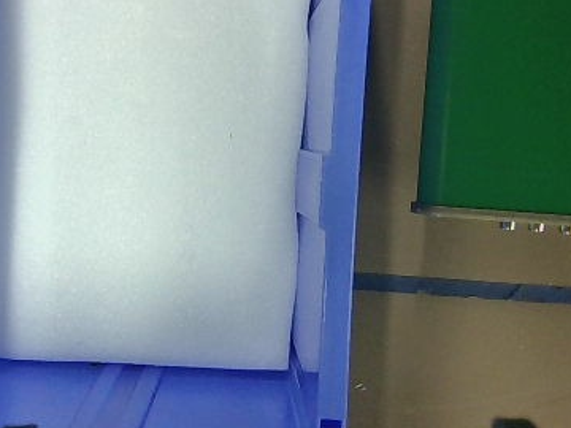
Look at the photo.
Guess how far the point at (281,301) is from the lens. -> 38.7 cm
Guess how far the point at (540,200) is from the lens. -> 35.5 cm
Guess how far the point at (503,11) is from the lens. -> 34.8 cm
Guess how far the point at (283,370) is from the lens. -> 39.5 cm
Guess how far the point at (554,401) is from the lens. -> 43.4 cm
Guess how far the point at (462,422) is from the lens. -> 43.2 cm
